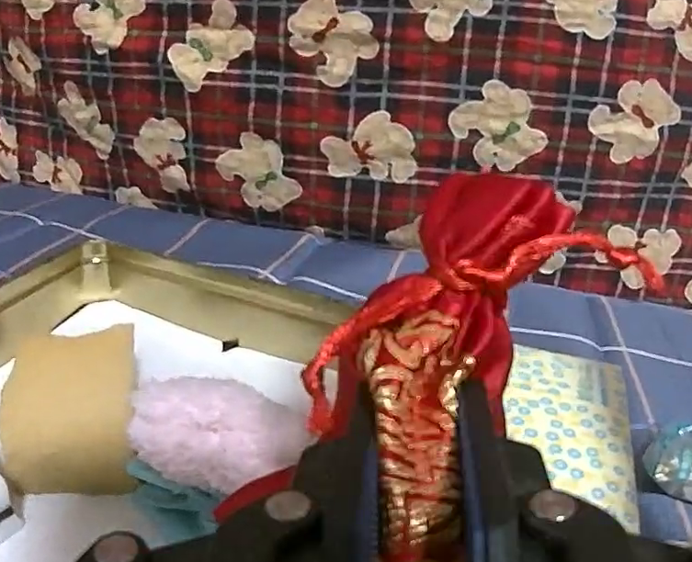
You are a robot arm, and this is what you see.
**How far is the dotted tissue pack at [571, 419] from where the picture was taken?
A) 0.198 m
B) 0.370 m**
A)

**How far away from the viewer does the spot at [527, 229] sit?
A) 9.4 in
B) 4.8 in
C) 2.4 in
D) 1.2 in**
B)

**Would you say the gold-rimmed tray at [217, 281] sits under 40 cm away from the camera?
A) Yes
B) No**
A)

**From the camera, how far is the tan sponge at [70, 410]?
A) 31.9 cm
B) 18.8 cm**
B)

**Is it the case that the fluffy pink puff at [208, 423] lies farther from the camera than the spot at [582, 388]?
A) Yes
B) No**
B)

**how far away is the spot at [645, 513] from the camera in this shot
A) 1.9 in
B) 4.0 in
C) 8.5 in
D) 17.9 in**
C)

